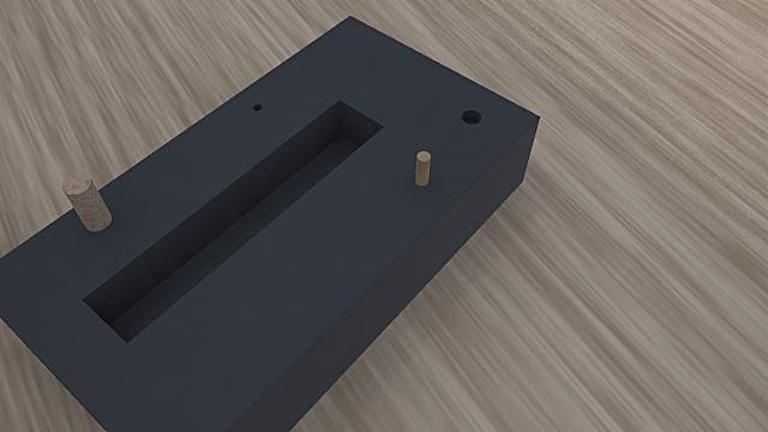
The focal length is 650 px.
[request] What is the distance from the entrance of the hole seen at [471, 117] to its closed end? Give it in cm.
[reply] 0.7 cm.
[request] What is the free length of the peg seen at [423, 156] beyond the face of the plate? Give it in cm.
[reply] 1.5 cm.
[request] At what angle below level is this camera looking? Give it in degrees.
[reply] 53°.
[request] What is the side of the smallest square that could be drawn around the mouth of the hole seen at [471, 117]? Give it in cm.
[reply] 0.9 cm.
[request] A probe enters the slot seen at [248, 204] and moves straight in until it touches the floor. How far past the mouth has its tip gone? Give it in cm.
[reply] 2.3 cm.
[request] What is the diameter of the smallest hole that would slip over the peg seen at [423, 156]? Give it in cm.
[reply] 0.5 cm.
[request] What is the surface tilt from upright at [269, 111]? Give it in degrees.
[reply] 90°.
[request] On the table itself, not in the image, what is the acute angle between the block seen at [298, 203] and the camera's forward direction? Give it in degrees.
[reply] 40°.
